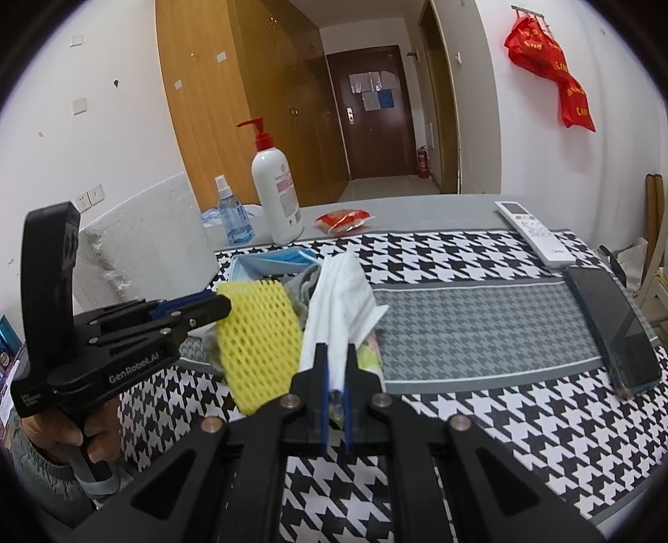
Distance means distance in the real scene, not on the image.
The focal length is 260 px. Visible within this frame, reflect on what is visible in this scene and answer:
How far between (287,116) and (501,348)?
197.2cm

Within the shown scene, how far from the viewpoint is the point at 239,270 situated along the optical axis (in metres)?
0.281

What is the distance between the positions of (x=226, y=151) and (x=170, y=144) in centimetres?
41.9

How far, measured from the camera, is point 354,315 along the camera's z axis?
15.4cm

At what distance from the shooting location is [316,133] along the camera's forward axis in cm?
221.8

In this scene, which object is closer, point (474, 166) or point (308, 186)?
point (474, 166)

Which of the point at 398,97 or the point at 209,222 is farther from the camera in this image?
the point at 398,97

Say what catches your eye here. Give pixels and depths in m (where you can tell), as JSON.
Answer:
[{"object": "grey cloth", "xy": [306, 284], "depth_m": 0.230}, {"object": "red packet", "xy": [344, 219], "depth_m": 0.359}, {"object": "remote", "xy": [534, 232], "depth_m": 0.247}, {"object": "dark phone", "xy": [613, 326]}, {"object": "blue spray bottle", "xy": [233, 217], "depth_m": 0.407}, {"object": "white pump bottle", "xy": [277, 196], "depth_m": 0.342}]

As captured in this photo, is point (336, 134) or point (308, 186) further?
point (336, 134)

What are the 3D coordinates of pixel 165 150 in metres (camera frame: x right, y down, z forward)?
(-1.050, -0.832, 1.174)

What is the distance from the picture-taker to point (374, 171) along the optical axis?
3.533m

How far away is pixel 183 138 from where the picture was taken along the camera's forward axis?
4.079 ft

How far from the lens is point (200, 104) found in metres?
1.096

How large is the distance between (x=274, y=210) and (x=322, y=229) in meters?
0.087

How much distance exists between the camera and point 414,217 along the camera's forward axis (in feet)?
1.249

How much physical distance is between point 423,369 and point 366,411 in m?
0.109

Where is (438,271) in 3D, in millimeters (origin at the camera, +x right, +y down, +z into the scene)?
(111, -13, 258)

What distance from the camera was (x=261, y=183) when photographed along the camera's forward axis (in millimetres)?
328
